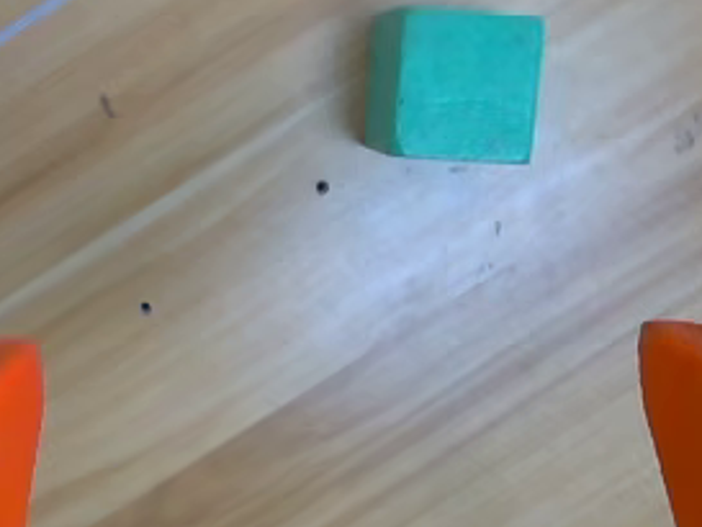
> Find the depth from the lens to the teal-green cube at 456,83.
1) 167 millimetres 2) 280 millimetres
2
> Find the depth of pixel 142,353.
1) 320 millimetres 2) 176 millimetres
1
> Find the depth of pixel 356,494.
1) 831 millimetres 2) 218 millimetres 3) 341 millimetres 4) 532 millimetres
3
